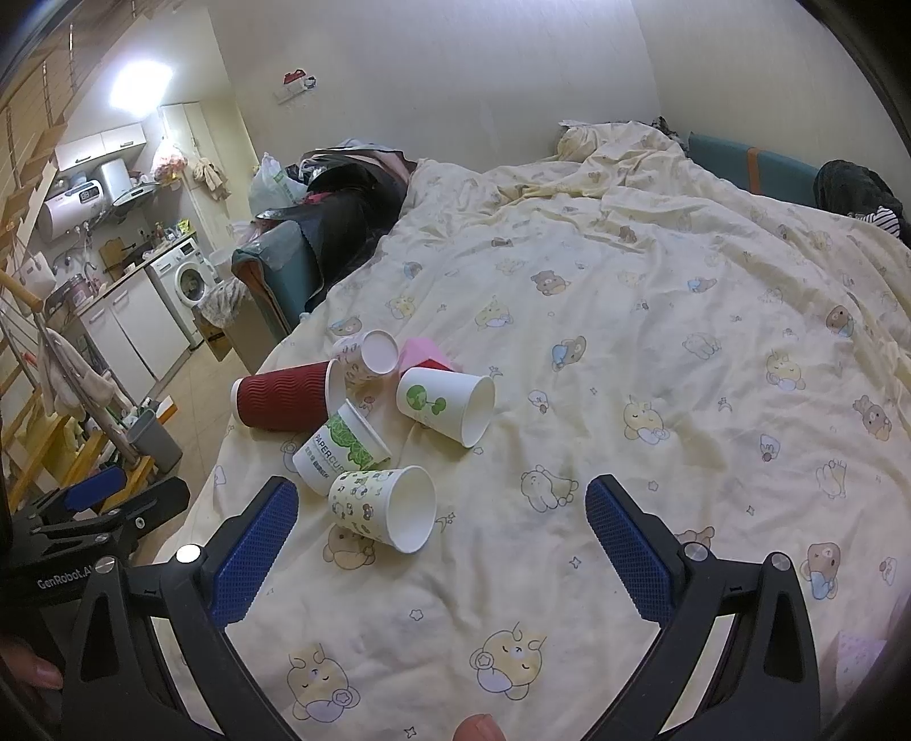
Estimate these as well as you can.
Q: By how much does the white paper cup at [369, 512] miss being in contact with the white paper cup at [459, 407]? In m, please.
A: 0.04
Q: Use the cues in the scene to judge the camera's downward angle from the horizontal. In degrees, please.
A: 38
